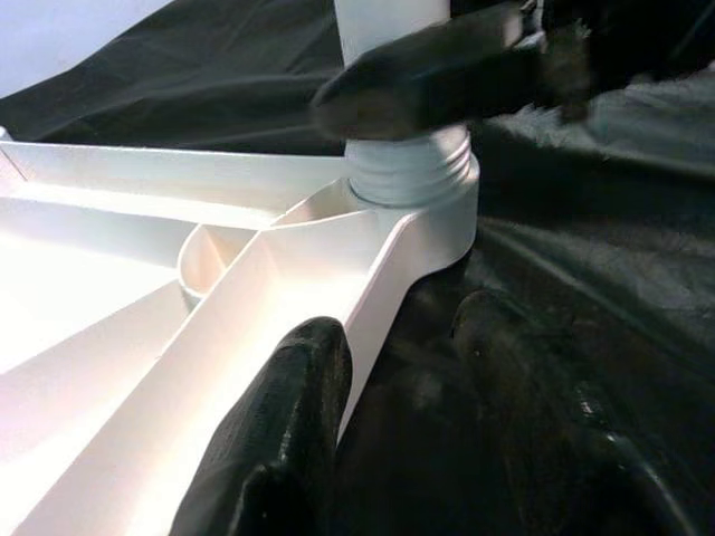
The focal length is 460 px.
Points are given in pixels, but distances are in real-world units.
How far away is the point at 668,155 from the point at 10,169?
0.423 metres

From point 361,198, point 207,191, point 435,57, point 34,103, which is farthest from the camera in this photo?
point 34,103

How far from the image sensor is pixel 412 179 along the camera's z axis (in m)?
0.171

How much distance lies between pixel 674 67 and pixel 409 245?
0.326 feet

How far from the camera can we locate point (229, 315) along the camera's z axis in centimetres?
17.0

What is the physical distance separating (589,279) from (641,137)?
108 mm

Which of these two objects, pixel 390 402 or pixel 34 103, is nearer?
pixel 390 402

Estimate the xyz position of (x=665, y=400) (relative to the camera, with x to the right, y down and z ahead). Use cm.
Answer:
(10.0, 4.4, 14.9)

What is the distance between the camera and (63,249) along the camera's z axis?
26.9 cm

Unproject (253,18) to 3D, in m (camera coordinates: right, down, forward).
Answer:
(-0.122, -0.279, 0.507)

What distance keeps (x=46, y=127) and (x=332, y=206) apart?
0.334m

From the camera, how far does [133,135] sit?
352mm

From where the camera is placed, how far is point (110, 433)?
12.3 centimetres

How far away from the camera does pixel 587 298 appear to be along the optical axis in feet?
0.596

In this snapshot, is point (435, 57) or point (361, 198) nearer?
point (435, 57)

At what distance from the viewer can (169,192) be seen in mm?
279

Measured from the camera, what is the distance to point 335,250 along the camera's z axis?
7.46 inches

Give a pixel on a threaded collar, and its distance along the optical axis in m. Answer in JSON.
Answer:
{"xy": [409, 174], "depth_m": 0.169}
